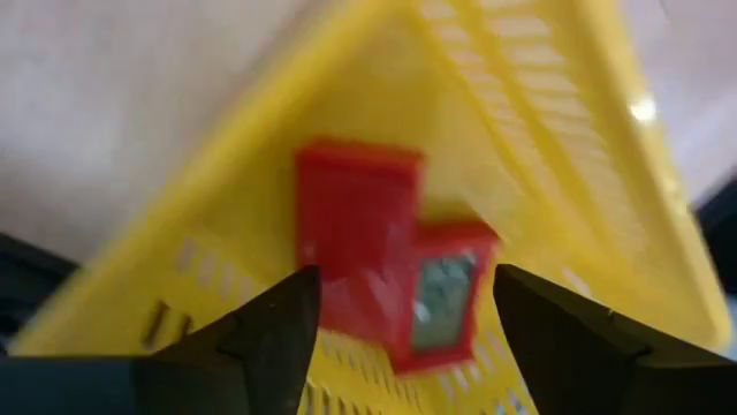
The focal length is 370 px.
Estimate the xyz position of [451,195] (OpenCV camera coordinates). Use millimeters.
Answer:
(30, -6, 140)

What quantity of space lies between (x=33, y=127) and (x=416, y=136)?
0.107 metres

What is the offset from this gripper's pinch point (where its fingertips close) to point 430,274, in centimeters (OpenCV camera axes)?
(1.0, 0.2, 1.7)

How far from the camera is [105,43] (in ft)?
0.301

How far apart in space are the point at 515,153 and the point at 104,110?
128mm

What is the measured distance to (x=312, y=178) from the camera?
10.6 cm

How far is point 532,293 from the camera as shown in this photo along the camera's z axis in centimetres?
8.6

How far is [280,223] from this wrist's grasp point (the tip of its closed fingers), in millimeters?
47

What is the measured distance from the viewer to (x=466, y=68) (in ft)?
0.380

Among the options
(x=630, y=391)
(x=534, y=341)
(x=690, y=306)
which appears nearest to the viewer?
(x=630, y=391)

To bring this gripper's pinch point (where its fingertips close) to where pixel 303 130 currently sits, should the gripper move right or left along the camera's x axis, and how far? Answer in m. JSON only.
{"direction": "left", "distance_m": 0.031}

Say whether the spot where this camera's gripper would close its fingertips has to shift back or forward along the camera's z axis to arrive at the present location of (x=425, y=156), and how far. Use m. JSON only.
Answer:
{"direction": "forward", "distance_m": 0.020}

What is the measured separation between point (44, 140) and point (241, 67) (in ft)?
0.180

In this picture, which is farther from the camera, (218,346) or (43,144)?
(43,144)

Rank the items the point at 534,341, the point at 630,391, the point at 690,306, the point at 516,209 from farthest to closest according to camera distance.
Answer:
the point at 516,209 > the point at 690,306 > the point at 534,341 > the point at 630,391

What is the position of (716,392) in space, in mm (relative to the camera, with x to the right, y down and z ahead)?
(42, 22, 45)

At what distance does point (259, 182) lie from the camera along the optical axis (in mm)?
118

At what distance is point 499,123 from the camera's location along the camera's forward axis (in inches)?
4.96

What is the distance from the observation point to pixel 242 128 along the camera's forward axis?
0.205 ft

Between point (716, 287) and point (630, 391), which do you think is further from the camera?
point (716, 287)

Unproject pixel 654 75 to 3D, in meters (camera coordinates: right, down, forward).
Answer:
(0.110, -0.053, 0.143)

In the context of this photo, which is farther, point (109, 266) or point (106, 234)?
point (106, 234)

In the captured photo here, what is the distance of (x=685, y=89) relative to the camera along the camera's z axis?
0.151 meters

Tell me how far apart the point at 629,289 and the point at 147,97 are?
0.532 ft

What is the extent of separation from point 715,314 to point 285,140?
0.134m

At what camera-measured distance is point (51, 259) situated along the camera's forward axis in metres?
0.111
